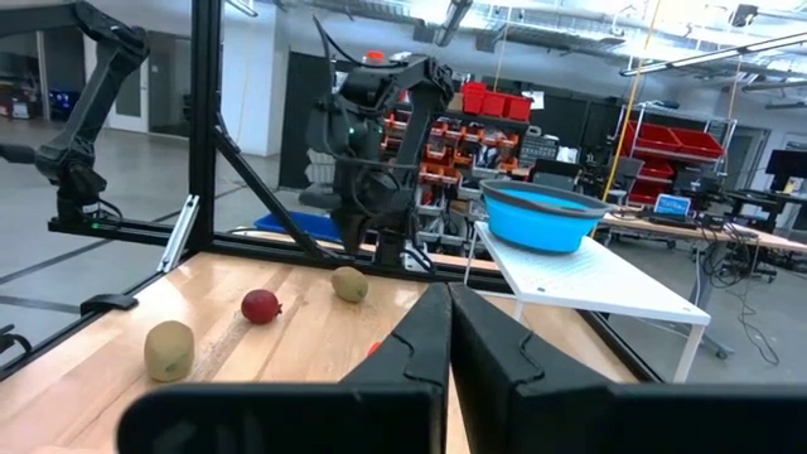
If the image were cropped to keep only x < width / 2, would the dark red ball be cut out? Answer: no
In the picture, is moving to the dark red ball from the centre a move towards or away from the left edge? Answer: towards
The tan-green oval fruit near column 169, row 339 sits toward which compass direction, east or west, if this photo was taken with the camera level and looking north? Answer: west
